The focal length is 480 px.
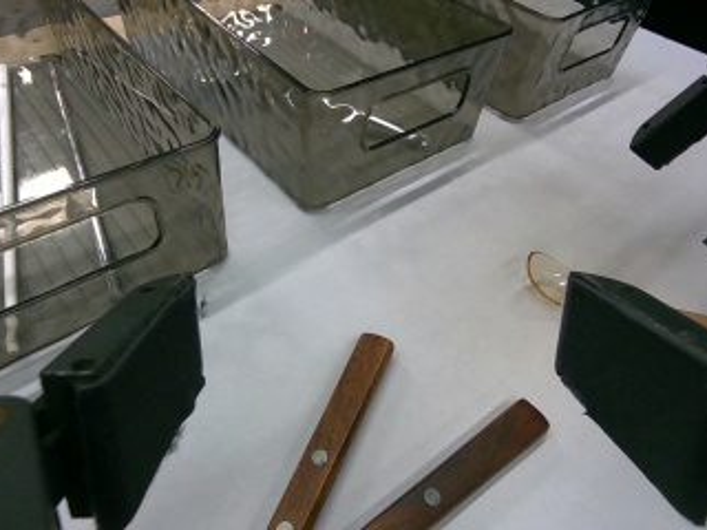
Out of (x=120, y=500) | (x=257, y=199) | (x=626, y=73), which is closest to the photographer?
(x=120, y=500)

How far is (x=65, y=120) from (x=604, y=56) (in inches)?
16.01

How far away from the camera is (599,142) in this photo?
357 millimetres

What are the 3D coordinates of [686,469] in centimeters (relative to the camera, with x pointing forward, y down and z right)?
(6.7, 2.8, 4.6)

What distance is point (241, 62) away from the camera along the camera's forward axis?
256 millimetres

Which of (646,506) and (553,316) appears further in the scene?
(553,316)

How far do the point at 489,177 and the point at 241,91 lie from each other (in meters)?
0.164

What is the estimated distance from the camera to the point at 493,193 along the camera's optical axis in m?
0.307

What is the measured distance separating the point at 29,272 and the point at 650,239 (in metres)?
0.342

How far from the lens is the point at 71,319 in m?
0.202

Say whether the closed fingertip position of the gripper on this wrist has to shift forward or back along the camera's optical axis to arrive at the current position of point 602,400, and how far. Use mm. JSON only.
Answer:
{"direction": "back", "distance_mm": 31}

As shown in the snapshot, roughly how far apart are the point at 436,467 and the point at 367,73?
309mm

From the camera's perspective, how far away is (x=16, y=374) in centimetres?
19.5

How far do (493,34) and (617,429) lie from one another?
0.853ft

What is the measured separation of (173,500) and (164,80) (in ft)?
0.588

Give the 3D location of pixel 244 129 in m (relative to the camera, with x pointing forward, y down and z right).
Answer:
(0.289, -0.082, -0.066)

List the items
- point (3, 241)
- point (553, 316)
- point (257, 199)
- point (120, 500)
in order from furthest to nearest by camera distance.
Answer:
point (257, 199) > point (553, 316) > point (3, 241) > point (120, 500)

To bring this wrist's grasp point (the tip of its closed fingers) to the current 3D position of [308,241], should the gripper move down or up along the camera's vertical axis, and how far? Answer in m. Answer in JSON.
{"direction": "up", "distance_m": 0.020}

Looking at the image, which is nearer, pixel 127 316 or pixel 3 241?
pixel 127 316

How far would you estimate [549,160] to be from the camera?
33.7cm

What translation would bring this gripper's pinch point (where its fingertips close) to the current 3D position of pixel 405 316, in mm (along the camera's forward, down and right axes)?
(123, 18, 18)

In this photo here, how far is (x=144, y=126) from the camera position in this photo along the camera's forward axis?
0.872ft

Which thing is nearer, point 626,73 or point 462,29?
point 462,29

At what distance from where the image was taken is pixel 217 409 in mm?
196

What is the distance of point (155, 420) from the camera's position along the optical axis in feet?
0.253

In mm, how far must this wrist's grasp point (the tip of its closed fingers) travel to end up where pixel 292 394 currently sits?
107

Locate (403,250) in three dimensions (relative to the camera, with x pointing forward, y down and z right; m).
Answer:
(0.266, -0.008, 0.027)
